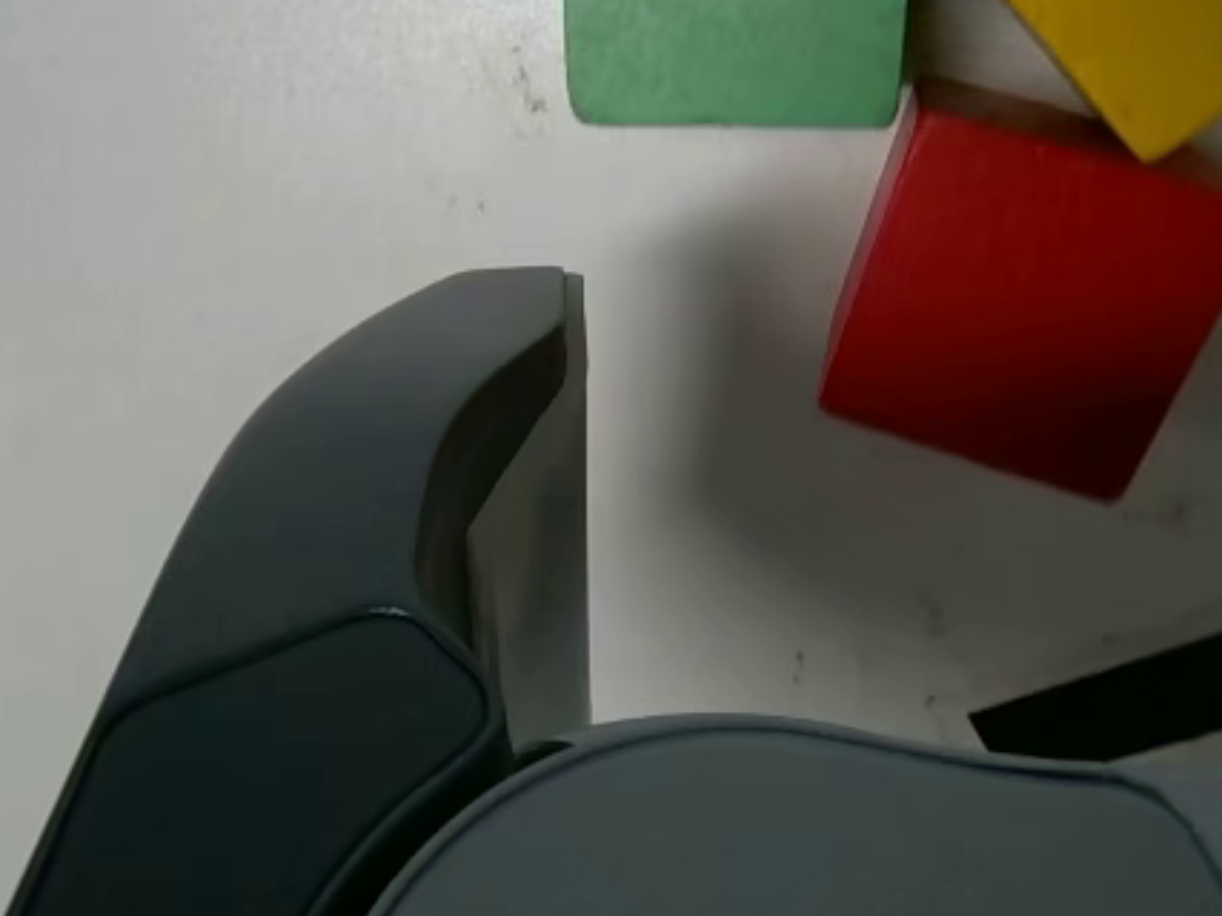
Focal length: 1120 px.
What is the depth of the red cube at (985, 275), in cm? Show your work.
Actual size ≈ 4.0 cm
Opposite edges: (862, 234), (1204, 348)
Size in the image = sqrt((1204 - 862)^2 + (348 - 234)^2) = 360 px
Distance from the camera = focal length * actual size / size in the image = 1120 * 4.0 / 360 = 12.4 cm
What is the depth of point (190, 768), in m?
0.069
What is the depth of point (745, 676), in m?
0.209
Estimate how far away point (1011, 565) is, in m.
0.186
